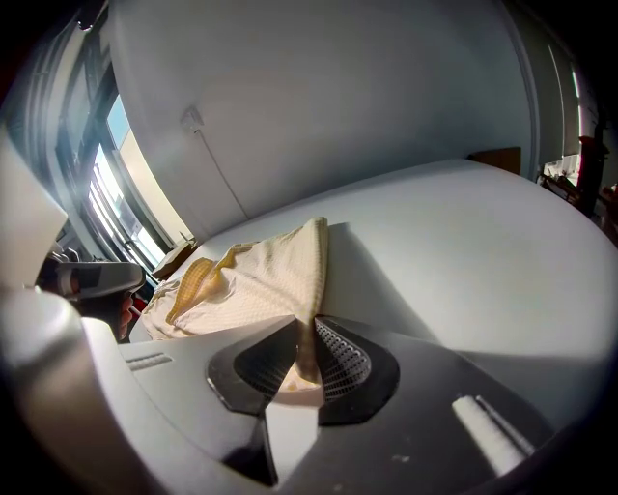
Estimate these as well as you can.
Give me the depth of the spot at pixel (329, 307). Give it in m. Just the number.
0.147

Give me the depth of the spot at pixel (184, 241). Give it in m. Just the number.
1.183

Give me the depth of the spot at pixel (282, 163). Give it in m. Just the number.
0.506

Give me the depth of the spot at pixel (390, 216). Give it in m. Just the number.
0.227

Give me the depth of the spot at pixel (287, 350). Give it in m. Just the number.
0.090

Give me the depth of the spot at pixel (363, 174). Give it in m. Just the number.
0.502

